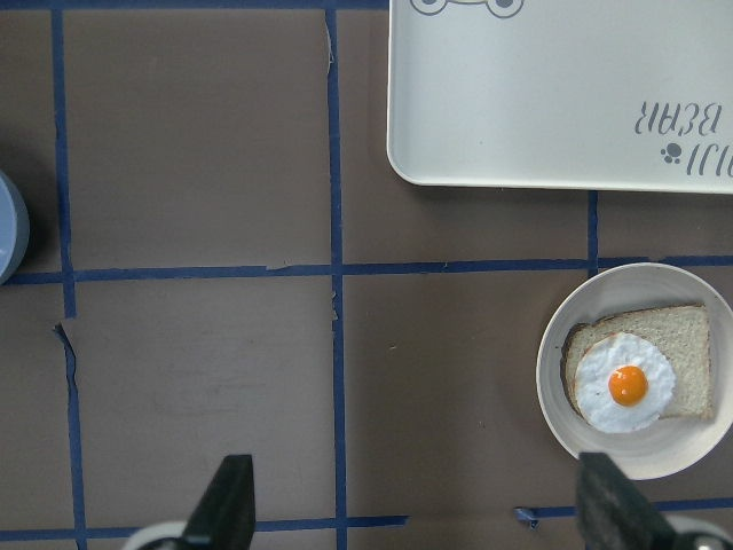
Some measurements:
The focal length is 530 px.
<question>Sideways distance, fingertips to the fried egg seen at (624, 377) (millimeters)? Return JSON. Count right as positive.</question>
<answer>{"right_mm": 211}</answer>
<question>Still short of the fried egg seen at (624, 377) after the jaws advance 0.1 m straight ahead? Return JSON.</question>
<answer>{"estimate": true}</answer>
